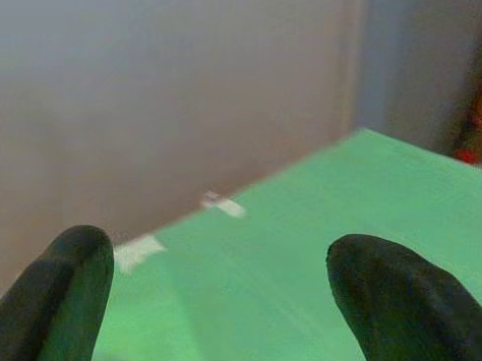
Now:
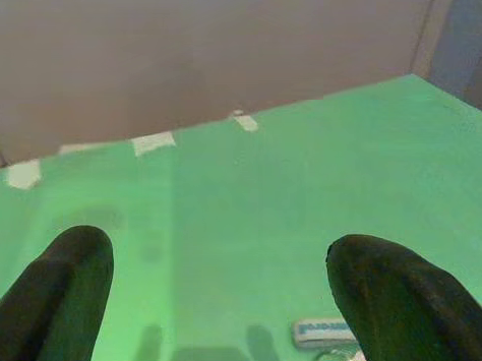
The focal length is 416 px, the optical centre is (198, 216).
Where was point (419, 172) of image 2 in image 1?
[423, 230]
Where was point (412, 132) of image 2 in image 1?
[395, 189]
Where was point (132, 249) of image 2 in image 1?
out of view
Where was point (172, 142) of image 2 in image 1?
[160, 248]
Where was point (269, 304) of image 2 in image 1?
out of view
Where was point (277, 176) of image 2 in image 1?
[289, 265]
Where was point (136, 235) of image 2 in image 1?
out of view
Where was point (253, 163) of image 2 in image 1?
[258, 254]
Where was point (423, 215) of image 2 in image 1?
hidden
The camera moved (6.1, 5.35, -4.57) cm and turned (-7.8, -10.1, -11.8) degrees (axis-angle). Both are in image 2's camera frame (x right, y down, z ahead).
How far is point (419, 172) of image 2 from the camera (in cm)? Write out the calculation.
In image 1: (423, 230)
Lens distortion: small
Without the rotation = (423, 230) rotated by (7.8, 10.1, 11.8) degrees = (525, 231)
Shift in x = 525 - 419 = 106 px
Pixels from centre = 525 - 198 = 327 px
Depth = (focal length * move right - pixels from centre * move ahead) / shift = (416 * 6.1 - 327 * (-4.57)) / 106 = (2537.6 - (-1494.39)) / 106 = 4031.99 / 106 = 38.0 cm
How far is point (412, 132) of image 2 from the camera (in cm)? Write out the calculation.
In image 1: (395, 189)
Lens distortion: small
Without the rotation = (395, 189) rotated by (7.8, 10.1, 11.8) degrees = (505, 180)
Shift in x = 505 - 412 = 93 px
Pixels from centre = 505 - 198 = 307 px
Depth = (focal length * move right - pixels from centre * move ahead) / shift = (416 * 6.1 - 307 * (-4.57)) / 93 = (2537.6 - (-1402.99)) / 93 = 3940.59 / 93 = 42.4 cm
